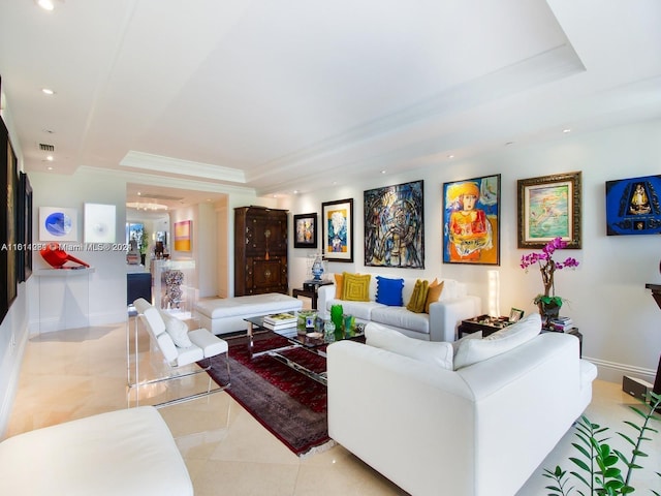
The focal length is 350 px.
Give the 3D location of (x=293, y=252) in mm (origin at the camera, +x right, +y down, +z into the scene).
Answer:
(-832, 105, 7840)

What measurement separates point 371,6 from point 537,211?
116 inches

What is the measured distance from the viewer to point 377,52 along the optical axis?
2.64 metres

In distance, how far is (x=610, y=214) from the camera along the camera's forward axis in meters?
3.37

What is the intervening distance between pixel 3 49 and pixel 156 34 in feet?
3.04

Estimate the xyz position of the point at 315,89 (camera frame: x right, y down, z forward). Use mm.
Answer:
(-141, -1492, 3254)

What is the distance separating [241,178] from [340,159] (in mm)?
2698

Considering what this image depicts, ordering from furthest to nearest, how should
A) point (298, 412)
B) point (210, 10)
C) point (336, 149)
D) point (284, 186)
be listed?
point (284, 186) → point (336, 149) → point (298, 412) → point (210, 10)

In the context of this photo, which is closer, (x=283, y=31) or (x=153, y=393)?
(x=283, y=31)

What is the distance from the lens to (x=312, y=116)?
12.8 ft

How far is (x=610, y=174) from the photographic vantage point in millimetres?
3400

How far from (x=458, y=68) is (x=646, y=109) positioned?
1.66 m

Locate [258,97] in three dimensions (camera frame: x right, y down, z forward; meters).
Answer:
(-0.71, -1.50, 3.44)

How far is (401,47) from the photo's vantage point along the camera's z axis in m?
2.56

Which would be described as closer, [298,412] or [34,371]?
[298,412]

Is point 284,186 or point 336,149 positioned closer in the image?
point 336,149

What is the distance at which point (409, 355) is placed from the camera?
1.88 m

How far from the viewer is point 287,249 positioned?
315 inches

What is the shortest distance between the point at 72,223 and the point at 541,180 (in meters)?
6.69

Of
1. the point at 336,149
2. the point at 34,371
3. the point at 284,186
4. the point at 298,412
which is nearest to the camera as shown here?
the point at 298,412

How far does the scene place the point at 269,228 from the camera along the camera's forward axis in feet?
25.3

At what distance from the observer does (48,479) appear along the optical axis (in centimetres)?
132

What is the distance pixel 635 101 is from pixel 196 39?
11.2ft
